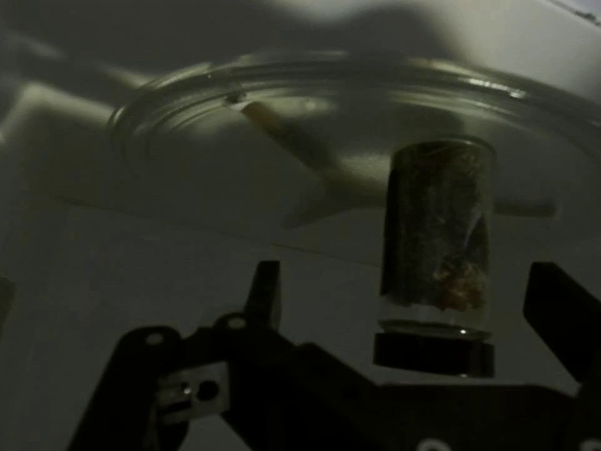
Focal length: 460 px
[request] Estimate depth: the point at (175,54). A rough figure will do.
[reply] ~6 inches
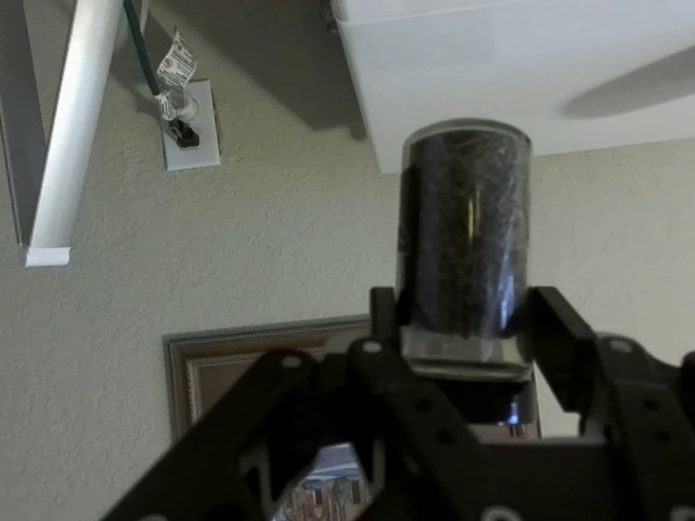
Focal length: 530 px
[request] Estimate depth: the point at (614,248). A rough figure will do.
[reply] ~27 inches
